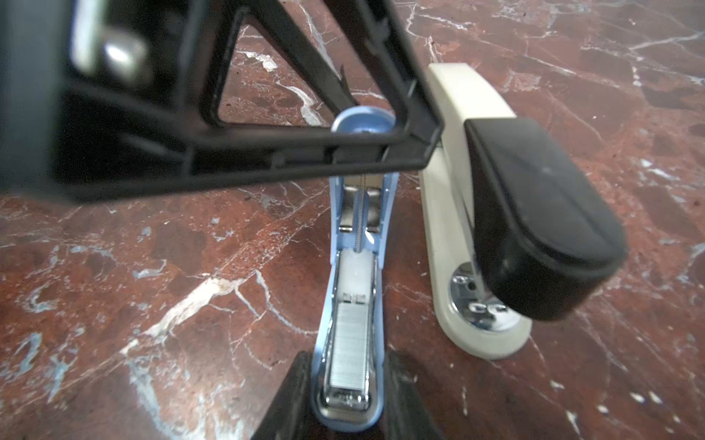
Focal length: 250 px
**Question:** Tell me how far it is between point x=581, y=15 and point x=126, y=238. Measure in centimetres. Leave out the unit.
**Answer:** 43.1

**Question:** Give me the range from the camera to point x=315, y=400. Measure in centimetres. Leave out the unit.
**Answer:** 8.7

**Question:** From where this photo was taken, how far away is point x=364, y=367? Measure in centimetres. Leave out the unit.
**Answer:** 8.7

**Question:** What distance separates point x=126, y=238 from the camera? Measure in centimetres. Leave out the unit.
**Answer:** 13.7

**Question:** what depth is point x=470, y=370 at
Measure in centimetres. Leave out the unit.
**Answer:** 9.8

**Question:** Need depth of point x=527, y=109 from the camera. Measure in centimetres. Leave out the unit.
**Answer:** 17.8

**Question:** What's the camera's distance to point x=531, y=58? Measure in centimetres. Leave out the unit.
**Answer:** 21.4

